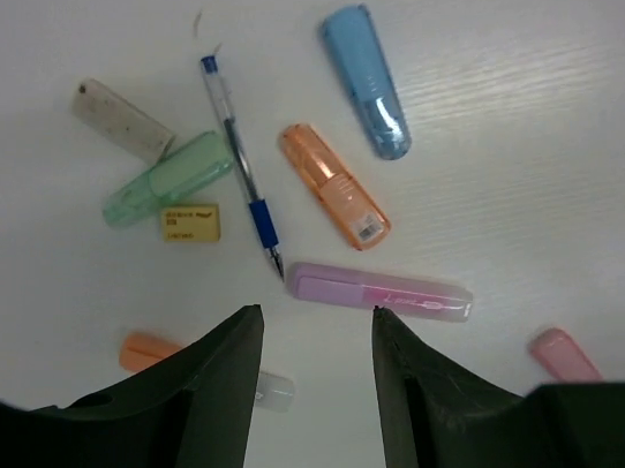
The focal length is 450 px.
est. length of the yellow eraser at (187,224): 33 mm
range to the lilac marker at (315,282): 283 mm
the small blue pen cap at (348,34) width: 25 mm
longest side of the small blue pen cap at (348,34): 83 mm
